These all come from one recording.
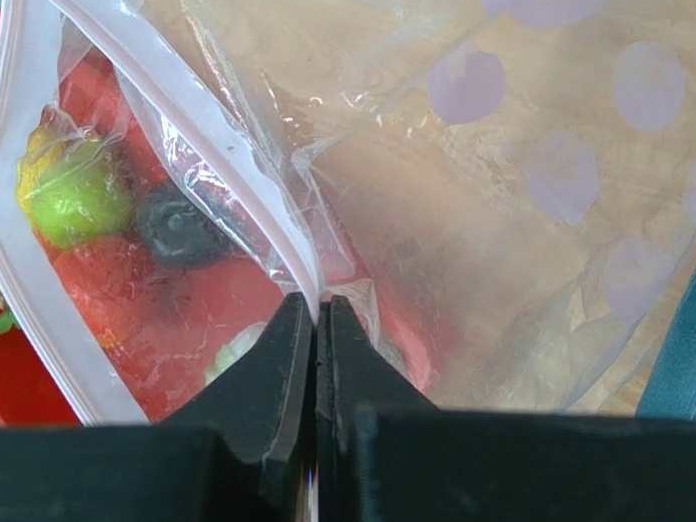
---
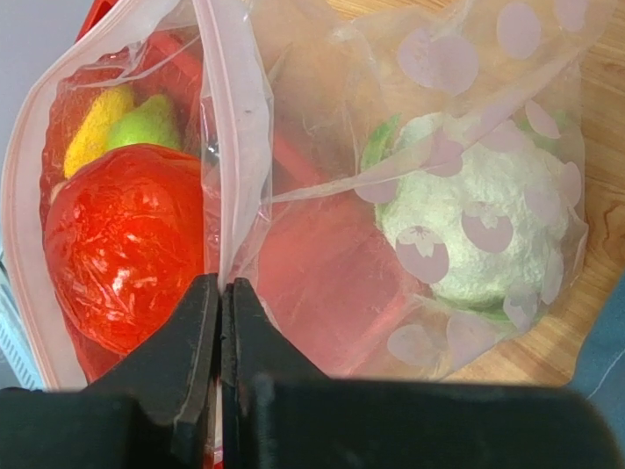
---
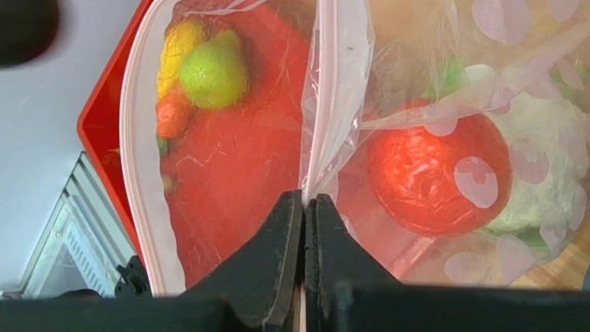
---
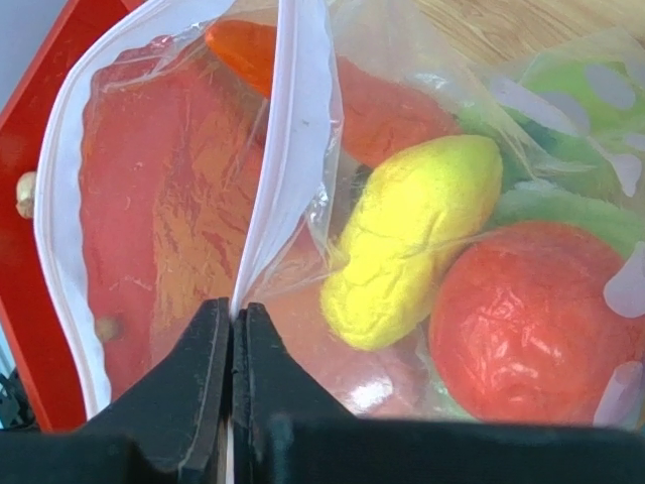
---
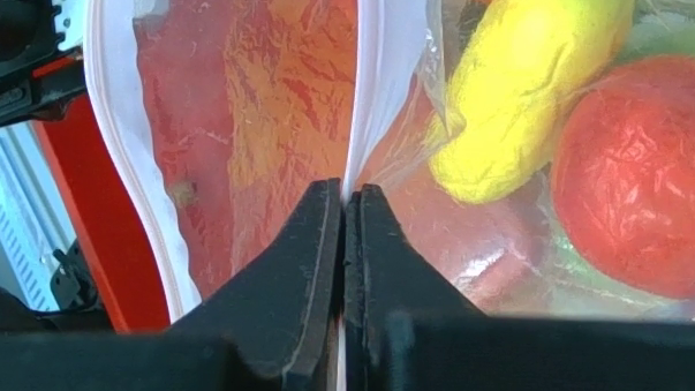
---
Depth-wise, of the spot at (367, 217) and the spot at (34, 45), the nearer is the spot at (367, 217).
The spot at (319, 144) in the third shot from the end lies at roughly 5.2 in from the camera.
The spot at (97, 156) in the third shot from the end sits 24.7 in from the camera.
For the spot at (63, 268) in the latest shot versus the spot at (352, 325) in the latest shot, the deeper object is the spot at (63, 268) in the latest shot.
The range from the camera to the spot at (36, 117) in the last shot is 19.9 in.
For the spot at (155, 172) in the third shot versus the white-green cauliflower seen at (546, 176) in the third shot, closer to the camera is the spot at (155, 172) in the third shot.
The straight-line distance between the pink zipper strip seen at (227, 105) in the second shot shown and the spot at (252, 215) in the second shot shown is 1.1 in.
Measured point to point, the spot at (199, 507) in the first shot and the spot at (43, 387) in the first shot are 22.7 in apart.
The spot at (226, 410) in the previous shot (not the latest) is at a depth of 3.7 in.
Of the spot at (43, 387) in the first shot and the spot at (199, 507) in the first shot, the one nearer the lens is the spot at (199, 507) in the first shot.
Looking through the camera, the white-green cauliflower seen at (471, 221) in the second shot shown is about 11.1 in away.
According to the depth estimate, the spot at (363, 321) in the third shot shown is 1.3 in from the camera.
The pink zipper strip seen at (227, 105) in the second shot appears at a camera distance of 5.3 in.
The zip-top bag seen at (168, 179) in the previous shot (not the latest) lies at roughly 6.9 in from the camera.
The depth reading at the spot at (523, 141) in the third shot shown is 10.0 in.
